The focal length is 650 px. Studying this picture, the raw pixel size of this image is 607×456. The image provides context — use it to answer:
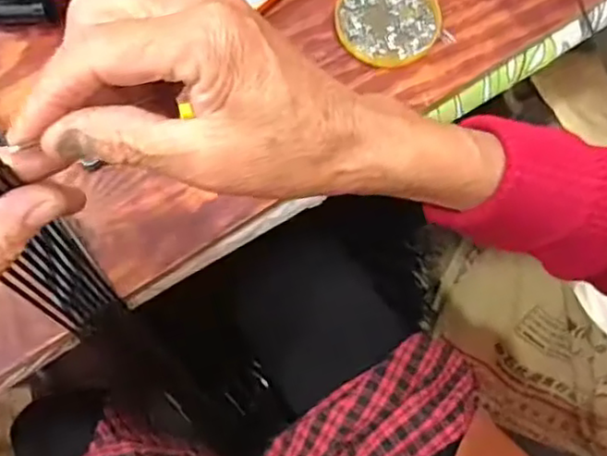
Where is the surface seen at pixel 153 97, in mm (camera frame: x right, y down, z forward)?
(-62, -54, 267)

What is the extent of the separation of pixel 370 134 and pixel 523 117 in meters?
0.662

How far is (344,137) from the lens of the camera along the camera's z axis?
25.1 centimetres

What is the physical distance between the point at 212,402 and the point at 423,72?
79.9cm

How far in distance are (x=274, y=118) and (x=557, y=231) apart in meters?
0.149

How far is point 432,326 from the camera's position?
1.150 m

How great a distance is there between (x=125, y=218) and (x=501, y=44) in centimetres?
32.8

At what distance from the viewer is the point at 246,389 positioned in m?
1.137

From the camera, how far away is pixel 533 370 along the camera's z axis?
1.051 meters

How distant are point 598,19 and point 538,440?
0.776 meters

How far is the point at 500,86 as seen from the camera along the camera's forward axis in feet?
1.817

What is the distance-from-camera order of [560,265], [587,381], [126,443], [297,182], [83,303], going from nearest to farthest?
1. [297,182]
2. [560,265]
3. [83,303]
4. [126,443]
5. [587,381]

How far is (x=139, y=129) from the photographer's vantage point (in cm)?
23.7

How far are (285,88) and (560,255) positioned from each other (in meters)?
0.184

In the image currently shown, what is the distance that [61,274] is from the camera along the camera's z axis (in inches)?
16.71

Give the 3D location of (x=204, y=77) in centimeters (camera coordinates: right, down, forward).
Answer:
(-3.5, -5.3, 22.7)

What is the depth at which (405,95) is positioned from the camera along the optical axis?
20.15 inches

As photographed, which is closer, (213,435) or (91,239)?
(91,239)

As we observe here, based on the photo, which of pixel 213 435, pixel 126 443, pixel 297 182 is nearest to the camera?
pixel 297 182

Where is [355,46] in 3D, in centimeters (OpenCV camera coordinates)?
(4.2, -14.6, 51.7)

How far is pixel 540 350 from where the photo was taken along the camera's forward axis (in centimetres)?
103.9

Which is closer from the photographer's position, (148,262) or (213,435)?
(148,262)
